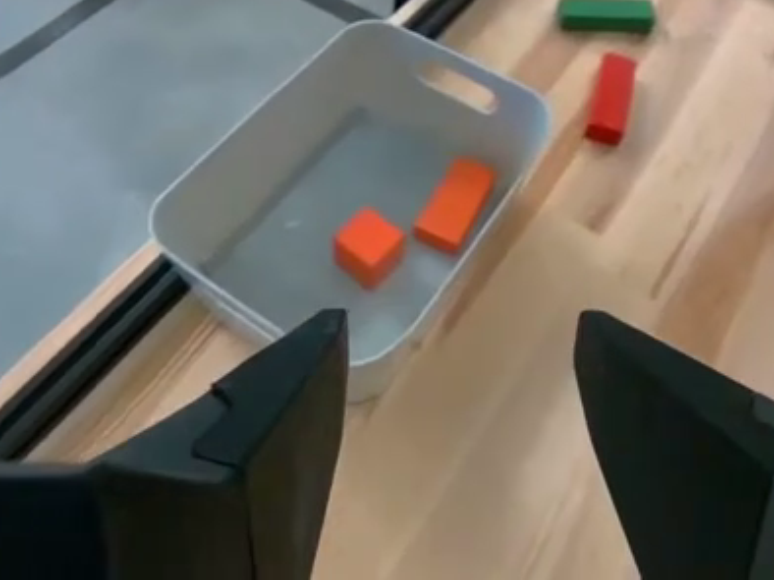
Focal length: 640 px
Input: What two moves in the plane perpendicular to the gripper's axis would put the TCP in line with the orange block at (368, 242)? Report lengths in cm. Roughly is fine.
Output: To center the orange block at (368, 242) on the tool axis, the gripper moves 4 cm left and 7 cm down.
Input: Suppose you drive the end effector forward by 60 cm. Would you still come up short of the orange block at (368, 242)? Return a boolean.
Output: false
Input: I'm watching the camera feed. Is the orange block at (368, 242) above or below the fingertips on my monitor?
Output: In the photo, the orange block at (368, 242) is above the fingertips.
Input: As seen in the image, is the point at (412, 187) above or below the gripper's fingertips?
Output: The point at (412, 187) appears above the gripper's fingertips in the image.
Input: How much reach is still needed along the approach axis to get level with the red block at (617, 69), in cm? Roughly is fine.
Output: For the fingertips to be even with the red block at (617, 69), the arm must advance 39 cm.
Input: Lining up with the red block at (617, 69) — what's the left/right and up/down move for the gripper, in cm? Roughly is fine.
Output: To aim the arm at the red block at (617, 69), jog it 14 cm right and 1 cm up.
